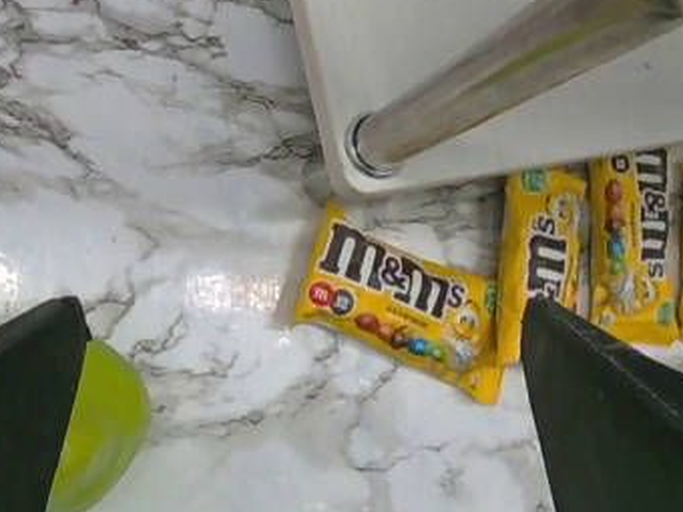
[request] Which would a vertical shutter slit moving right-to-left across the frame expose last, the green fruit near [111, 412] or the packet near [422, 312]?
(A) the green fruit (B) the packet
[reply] (A) the green fruit
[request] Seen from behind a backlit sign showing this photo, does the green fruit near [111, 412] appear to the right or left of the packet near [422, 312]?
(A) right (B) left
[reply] (A) right
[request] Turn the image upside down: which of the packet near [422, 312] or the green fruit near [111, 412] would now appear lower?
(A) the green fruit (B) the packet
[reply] (B) the packet
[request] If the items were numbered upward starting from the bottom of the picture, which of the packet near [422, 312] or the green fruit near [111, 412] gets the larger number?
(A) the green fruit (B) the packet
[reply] (B) the packet
